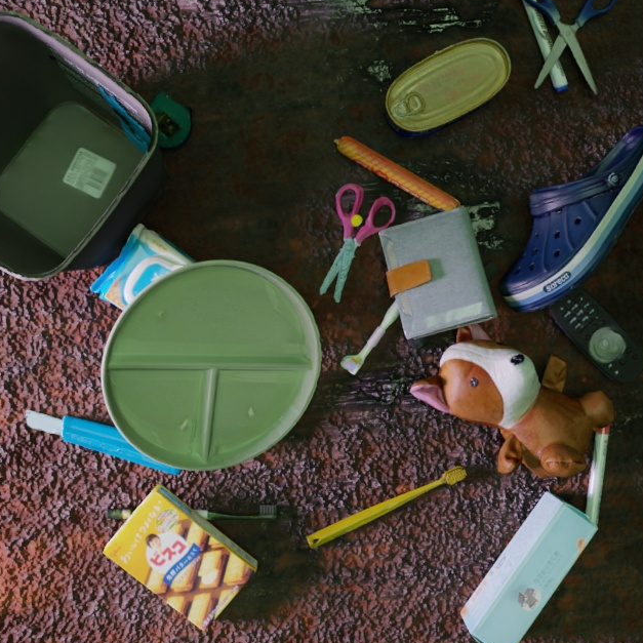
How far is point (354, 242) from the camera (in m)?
1.040
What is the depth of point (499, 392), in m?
0.939
